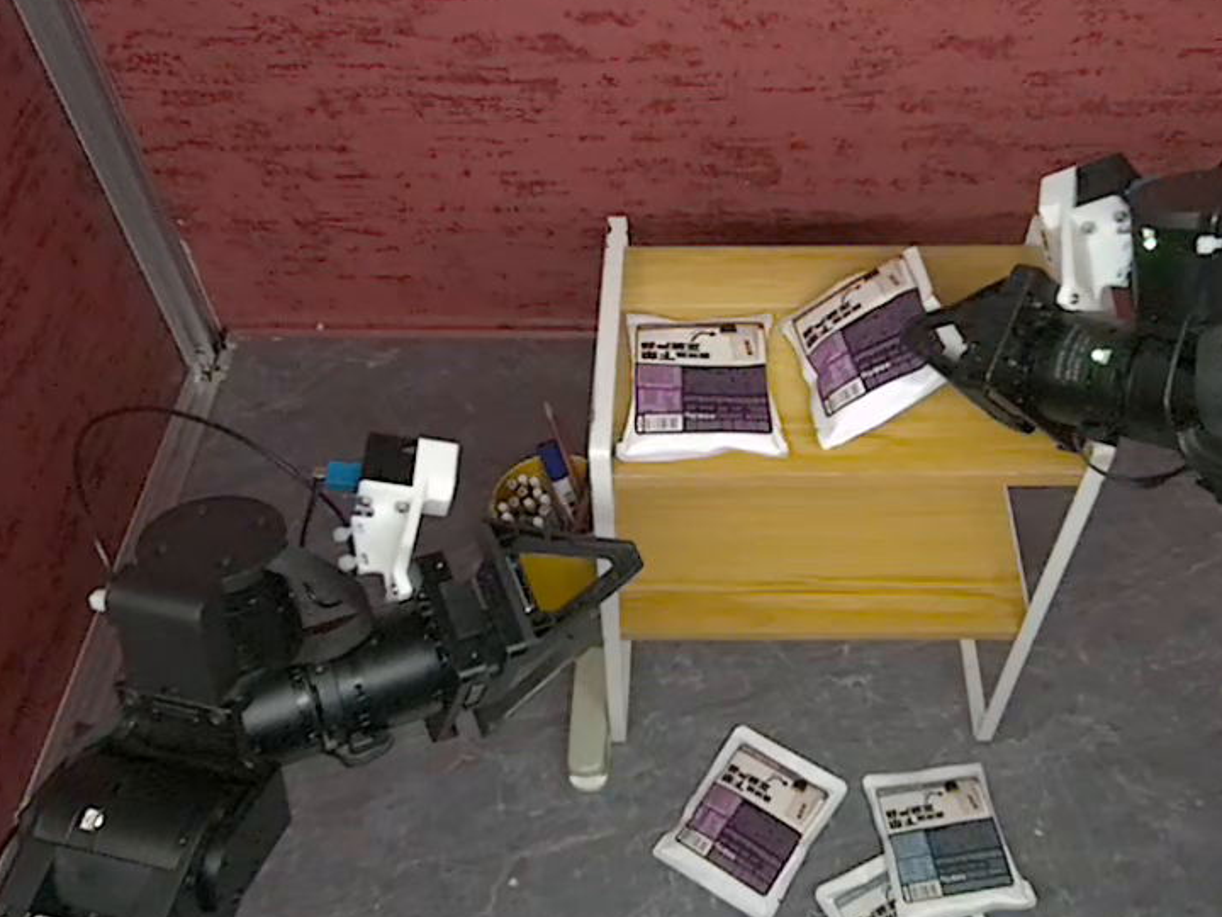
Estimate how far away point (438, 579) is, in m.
0.55
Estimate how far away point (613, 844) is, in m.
0.91
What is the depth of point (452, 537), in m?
1.08
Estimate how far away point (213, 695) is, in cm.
48.3
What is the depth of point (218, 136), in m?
1.10
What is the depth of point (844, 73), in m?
1.04
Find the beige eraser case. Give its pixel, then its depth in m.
(589, 703), 0.932 m
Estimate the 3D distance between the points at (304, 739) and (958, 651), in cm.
60.3
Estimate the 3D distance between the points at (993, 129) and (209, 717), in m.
0.83
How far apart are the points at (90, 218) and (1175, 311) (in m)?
0.94
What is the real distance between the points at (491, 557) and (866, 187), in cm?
69.6
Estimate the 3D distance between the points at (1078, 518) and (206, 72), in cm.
80.7
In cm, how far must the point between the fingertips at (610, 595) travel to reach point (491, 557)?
10.1
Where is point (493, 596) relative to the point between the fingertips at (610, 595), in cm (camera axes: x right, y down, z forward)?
-4.2, -1.0, -9.4
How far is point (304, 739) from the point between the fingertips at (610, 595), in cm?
16.3
